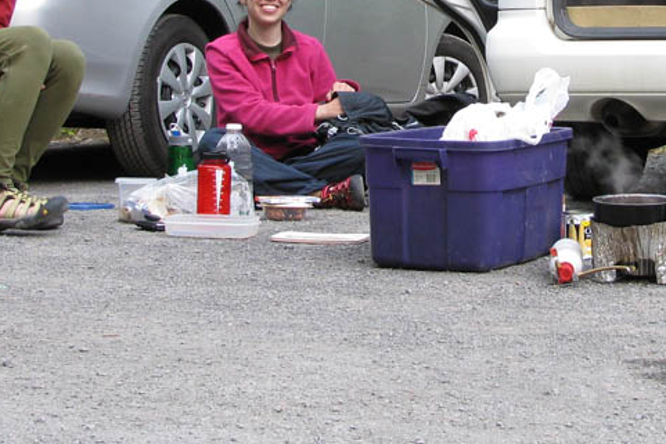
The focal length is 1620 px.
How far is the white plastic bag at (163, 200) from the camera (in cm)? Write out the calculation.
Endpoints: (121, 210), (196, 194)
Actual span ≈ 27.9 cm
Apparent span = sqrt((196 - 121)^2 + (210 - 194)^2) = 77 px
Distance from the camera = focal length * actual span / apparent span = 1620 * 27.9 / 77 = 587.0 cm
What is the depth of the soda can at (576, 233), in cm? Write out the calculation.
Endpoints: (588, 211), (588, 263)
Actual span ≈ 16.2 cm
Apparent span = 263 - 211 = 52 px
Distance from the camera = focal length * actual span / apparent span = 1620 * 16.2 / 52 = 504.7 cm
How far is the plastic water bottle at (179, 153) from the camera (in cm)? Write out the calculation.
Endpoints: (176, 123), (175, 175)
Actual span ≈ 20.8 cm
Apparent span = sqrt((176 - 175)^2 + (175 - 123)^2) = 52 px
Distance from the camera = focal length * actual span / apparent span = 1620 * 20.8 / 52 = 648.0 cm
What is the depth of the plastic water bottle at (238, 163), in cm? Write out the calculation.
Endpoints: (229, 122), (248, 216)
Actual span ≈ 35.3 cm
Apparent span = sqrt((248 - 229)^2 + (216 - 122)^2) = 96 px
Distance from the camera = focal length * actual span / apparent span = 1620 * 35.3 / 96 = 595.7 cm
